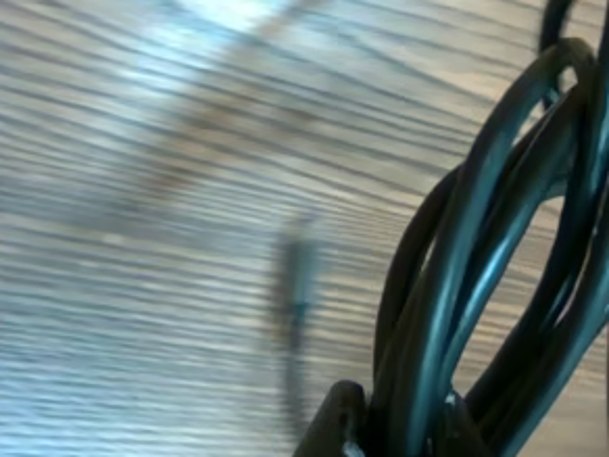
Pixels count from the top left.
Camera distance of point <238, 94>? 22.1 centimetres
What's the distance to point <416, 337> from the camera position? 8.5 centimetres
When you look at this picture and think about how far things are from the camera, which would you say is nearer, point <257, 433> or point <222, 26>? point <222, 26>
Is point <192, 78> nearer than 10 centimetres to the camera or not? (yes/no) no
